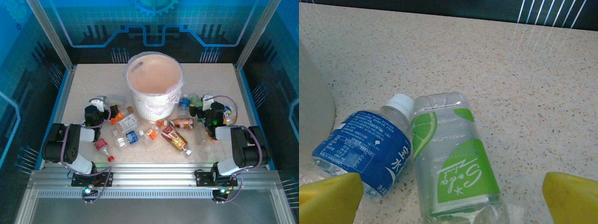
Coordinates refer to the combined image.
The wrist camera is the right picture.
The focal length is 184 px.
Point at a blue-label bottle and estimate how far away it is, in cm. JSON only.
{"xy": [364, 149], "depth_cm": 12.8}
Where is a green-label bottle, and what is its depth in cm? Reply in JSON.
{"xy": [453, 168], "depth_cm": 12.0}
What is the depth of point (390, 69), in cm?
28.3
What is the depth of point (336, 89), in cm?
25.3
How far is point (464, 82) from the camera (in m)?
0.26
